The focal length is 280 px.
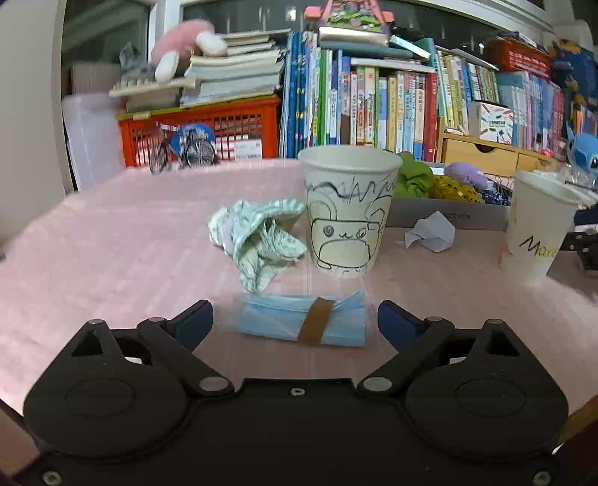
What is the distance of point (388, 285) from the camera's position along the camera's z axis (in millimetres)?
203

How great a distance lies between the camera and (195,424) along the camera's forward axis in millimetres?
45

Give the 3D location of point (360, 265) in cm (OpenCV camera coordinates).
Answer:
(4.8, 2.3, 21.0)

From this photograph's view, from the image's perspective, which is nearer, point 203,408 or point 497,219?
point 203,408

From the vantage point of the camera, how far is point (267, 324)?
0.533ft

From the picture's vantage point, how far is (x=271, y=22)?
69.3cm

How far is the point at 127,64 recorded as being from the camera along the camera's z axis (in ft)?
1.626

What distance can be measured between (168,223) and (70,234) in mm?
146

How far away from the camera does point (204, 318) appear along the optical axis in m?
0.117

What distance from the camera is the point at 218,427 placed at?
0.045 meters

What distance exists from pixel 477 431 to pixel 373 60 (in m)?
0.650

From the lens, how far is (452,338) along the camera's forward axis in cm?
8.0

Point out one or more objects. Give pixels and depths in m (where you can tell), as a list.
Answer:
- box [449,215]
- folded blue face mask [303,323]: 0.162 m
- crumpled green-patterned cloth [258,239]: 0.182 m
- drawn-on paper cup [348,213]: 0.184 m
- crumpled white paper [430,232]: 0.241 m
- orange crate [233,119]: 0.535 m

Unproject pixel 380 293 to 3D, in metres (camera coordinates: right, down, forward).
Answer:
(0.060, 0.042, 0.195)

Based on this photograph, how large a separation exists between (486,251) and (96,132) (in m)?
0.705

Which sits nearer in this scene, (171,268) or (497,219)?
(171,268)

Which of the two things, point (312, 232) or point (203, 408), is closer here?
point (203, 408)

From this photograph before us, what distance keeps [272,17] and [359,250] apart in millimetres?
861
